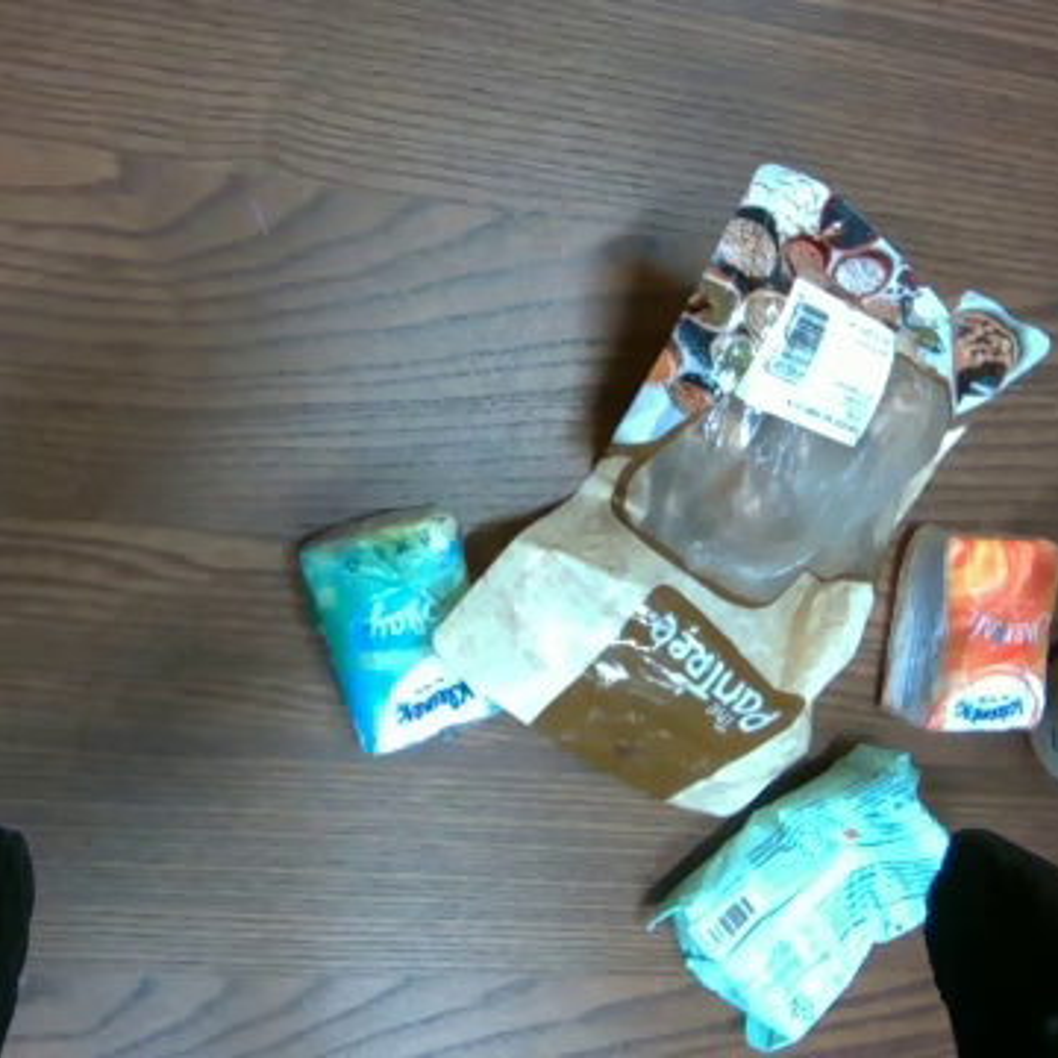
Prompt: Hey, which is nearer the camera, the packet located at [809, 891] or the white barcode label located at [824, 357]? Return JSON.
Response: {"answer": "white barcode label"}

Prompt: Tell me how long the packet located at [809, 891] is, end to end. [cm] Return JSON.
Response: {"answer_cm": 10.8}

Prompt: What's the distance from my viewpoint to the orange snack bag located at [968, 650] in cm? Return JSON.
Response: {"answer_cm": 35.2}

